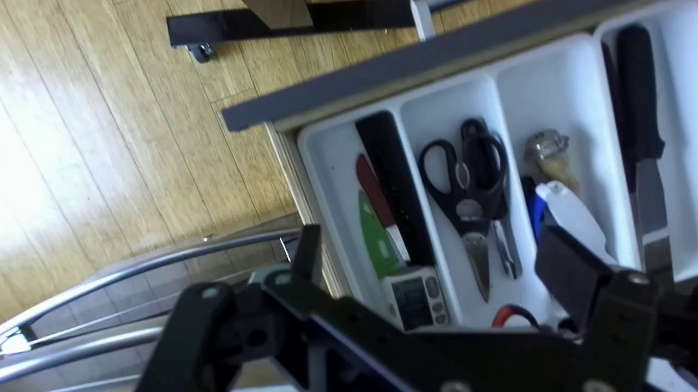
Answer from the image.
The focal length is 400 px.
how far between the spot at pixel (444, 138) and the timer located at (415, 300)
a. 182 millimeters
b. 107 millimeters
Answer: a.
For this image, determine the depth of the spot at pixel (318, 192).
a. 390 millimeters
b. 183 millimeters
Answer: a.
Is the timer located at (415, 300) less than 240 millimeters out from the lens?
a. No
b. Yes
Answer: a.
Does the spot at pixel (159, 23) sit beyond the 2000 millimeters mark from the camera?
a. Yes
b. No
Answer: b.
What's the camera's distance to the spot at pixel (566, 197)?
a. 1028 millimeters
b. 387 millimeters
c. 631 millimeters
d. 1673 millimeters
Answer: b.
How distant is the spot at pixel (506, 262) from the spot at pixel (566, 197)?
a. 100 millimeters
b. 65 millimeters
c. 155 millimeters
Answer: a.
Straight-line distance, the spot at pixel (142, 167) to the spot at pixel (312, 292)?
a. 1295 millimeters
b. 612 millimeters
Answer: a.
